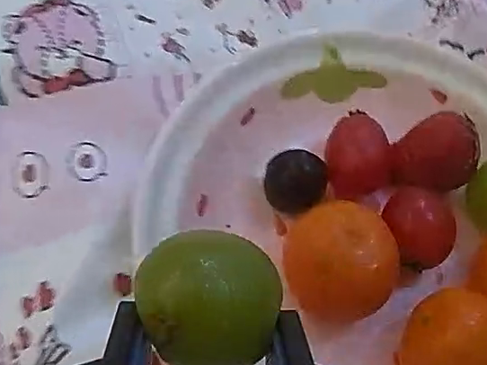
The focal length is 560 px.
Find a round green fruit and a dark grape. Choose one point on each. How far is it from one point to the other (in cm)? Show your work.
Round green fruit: at (209, 290), depth ≈ 10.7 cm
Dark grape: at (294, 181), depth ≈ 20.9 cm
Difference in the image plane ≈ 4.0 cm
Depth difference = 20.9 - 10.7 = 10.2 cm
Straight-line distance = √(difference in the image plane² + depth difference²) = √(4.0² + 10.2²) = 11.0 cm
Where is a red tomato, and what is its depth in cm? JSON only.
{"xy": [419, 218], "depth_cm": 19.9}
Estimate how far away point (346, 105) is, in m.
0.243
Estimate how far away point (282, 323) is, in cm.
11.3
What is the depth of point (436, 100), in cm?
24.1
